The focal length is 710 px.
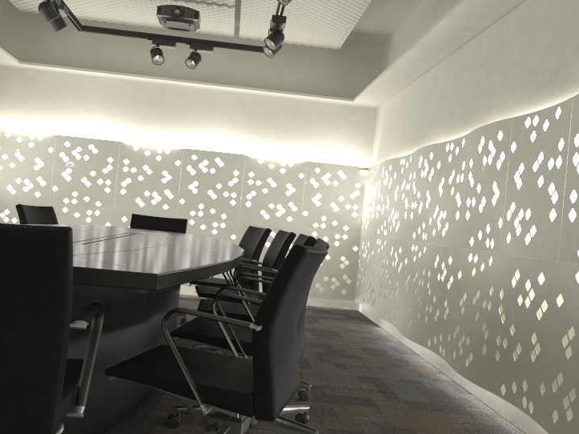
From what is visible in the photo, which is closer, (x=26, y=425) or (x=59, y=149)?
(x=26, y=425)

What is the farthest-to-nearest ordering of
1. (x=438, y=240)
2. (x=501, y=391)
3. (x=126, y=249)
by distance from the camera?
(x=438, y=240) → (x=501, y=391) → (x=126, y=249)

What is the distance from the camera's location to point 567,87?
2992 mm

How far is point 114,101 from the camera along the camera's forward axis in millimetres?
6865

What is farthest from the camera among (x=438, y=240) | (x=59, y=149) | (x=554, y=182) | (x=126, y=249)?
(x=59, y=149)

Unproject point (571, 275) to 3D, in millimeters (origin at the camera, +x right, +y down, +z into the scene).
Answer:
(1064, 222, 2681)

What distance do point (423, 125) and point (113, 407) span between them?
356cm

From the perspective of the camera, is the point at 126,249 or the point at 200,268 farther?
the point at 126,249

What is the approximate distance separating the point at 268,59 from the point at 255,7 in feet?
4.29

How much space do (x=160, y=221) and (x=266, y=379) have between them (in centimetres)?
367

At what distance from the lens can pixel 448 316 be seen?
13.3ft

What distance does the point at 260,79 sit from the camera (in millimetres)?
6985

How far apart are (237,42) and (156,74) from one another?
854 mm

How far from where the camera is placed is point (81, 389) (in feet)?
5.53

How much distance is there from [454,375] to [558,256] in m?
1.48

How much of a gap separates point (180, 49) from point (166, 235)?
3.23m

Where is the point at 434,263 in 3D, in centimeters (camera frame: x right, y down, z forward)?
(89, 28, 436)

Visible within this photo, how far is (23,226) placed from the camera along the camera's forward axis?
1.44 m

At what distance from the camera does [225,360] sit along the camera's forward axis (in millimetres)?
2089

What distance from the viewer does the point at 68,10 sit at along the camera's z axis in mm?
4689

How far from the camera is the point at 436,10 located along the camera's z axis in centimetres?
521

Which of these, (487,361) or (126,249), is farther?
(487,361)

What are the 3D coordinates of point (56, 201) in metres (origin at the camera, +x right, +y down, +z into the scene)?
(-2.19, -0.15, 6.69)
